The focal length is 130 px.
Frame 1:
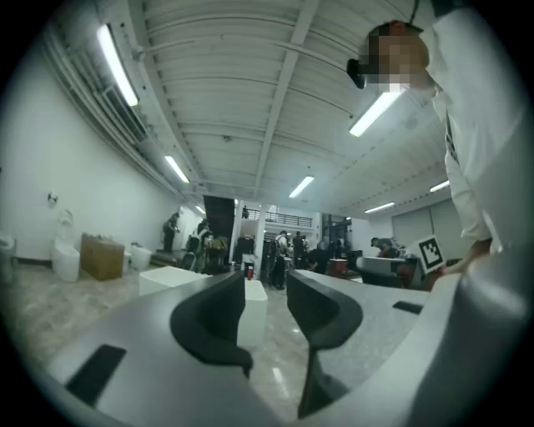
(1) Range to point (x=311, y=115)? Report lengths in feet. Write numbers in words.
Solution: Five feet.
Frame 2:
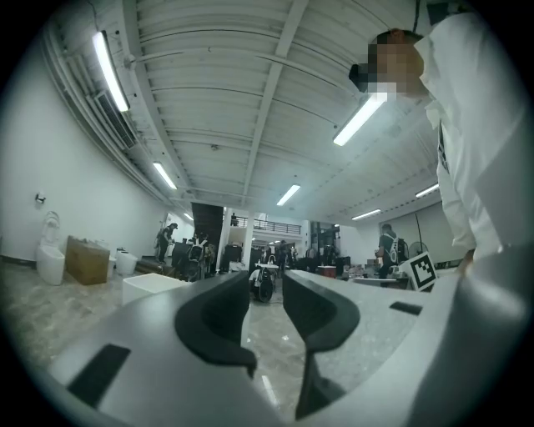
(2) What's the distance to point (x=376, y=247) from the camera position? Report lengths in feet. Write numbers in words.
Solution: Fourteen feet.
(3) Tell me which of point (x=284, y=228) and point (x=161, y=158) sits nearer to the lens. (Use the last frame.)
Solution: Point (x=161, y=158).
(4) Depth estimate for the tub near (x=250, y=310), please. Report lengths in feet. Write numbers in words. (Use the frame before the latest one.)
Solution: Four feet.
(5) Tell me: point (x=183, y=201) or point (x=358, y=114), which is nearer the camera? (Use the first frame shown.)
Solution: Point (x=358, y=114).
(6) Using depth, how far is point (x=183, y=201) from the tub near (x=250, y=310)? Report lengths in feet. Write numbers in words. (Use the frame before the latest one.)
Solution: Eighteen feet.
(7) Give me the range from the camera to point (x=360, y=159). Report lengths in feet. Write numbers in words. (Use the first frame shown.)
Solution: Seven feet.
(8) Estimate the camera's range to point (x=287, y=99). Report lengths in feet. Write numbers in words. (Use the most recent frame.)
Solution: Four feet.
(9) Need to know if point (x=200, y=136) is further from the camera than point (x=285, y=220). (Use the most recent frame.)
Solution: Nope.
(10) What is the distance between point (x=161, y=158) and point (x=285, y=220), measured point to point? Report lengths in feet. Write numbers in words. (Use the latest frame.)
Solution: Seventeen feet.
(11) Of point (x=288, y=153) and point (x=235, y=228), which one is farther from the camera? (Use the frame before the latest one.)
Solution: Point (x=235, y=228).
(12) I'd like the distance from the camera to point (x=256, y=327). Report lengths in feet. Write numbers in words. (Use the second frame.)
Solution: Five feet.
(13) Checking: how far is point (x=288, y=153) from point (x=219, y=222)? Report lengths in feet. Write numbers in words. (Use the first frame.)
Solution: Thirteen feet.
